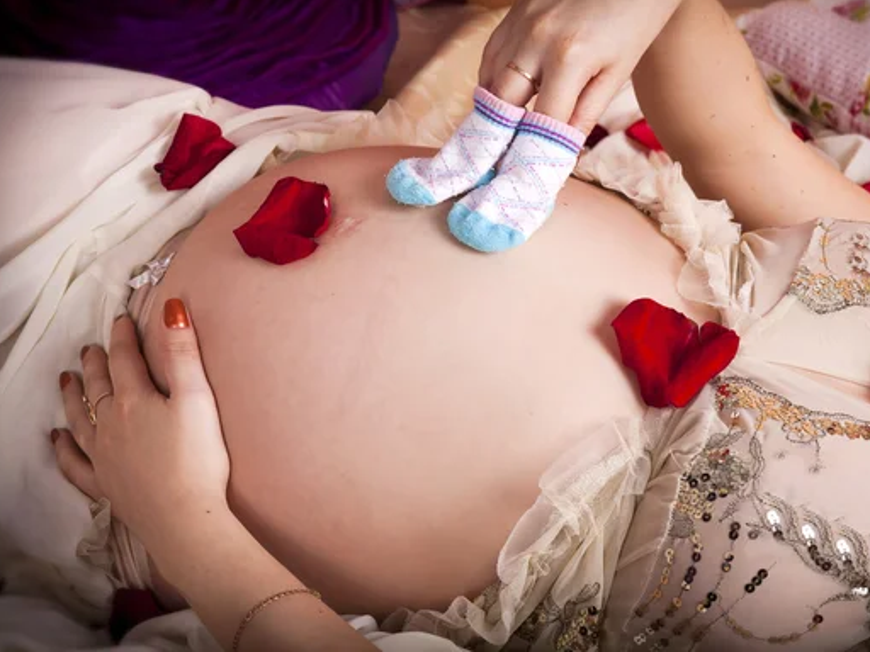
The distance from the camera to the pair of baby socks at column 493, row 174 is 0.76m.
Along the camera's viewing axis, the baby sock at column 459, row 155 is 0.75m out.
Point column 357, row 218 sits 0.79m from the camera.
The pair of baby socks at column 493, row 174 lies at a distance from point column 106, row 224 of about 0.32m.
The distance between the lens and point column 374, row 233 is 0.78m.
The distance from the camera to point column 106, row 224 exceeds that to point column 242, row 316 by 0.13m.
